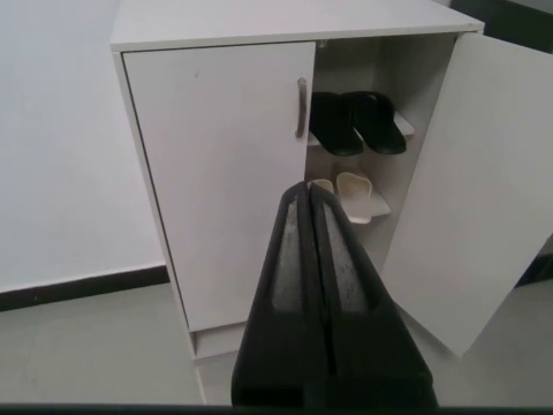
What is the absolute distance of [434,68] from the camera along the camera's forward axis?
0.568 m

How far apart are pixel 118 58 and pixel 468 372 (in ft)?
3.088

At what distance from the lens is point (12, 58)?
591mm

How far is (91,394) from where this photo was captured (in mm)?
785

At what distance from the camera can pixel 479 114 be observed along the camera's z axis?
51.7cm

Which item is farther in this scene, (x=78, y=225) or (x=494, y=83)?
(x=78, y=225)

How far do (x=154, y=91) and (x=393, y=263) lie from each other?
569 mm

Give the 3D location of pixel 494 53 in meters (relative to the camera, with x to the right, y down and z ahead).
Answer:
(0.274, -0.193, 0.471)

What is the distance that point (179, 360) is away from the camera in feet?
2.790

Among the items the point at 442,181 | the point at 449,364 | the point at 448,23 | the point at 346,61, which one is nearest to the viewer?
the point at 448,23

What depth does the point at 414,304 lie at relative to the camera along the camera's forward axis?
30.22 inches

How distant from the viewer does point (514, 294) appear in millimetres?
1024

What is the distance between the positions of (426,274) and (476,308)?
10.1 cm

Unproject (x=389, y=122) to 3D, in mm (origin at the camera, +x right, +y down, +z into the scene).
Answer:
(191, -143, 636)

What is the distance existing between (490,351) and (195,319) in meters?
0.714

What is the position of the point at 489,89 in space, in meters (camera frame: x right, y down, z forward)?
(0.280, -0.156, 0.495)

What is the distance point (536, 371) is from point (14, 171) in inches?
47.70

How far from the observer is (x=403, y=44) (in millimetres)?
639

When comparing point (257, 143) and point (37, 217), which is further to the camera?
point (37, 217)

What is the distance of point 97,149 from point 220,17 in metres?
0.404

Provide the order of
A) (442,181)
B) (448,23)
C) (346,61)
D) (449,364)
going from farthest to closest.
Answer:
(449,364), (346,61), (442,181), (448,23)

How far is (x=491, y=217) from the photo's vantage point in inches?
21.90
